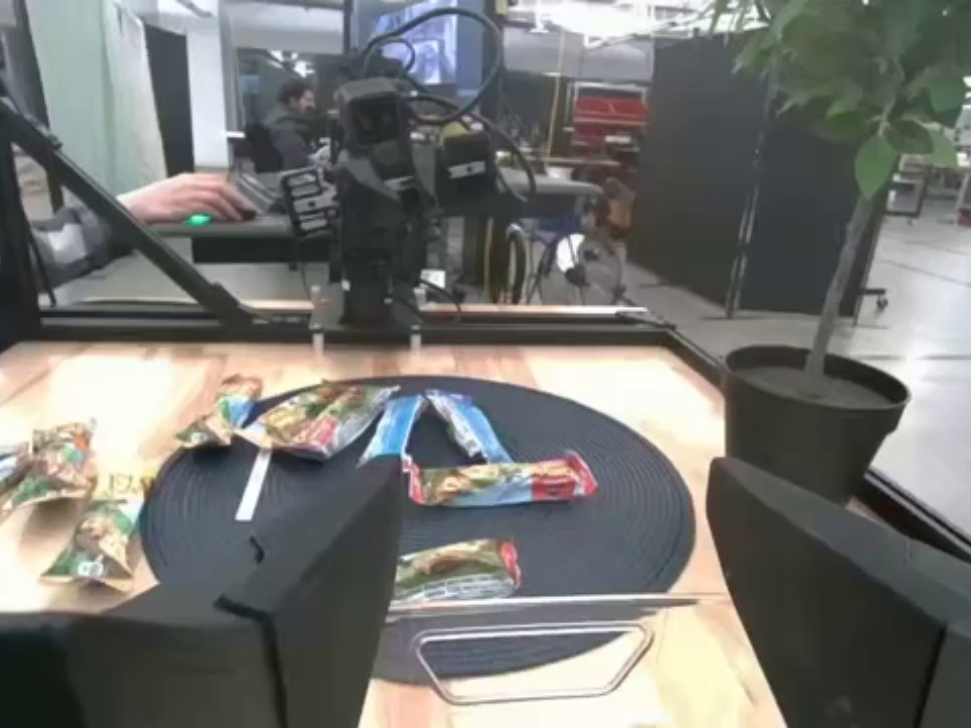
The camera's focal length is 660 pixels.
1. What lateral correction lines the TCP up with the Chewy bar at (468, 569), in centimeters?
2.7 centimeters left.
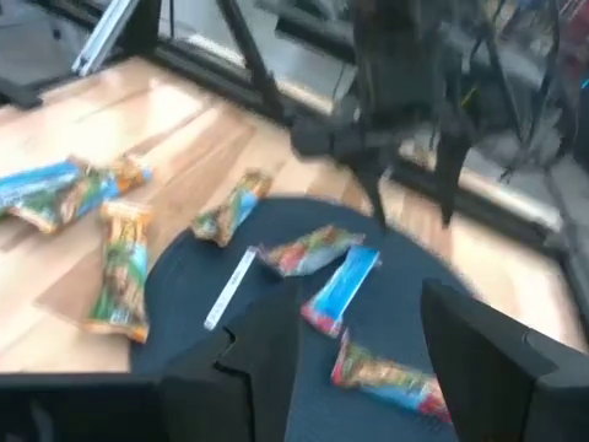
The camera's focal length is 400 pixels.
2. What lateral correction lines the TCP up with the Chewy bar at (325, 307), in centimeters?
1.1 centimeters left.
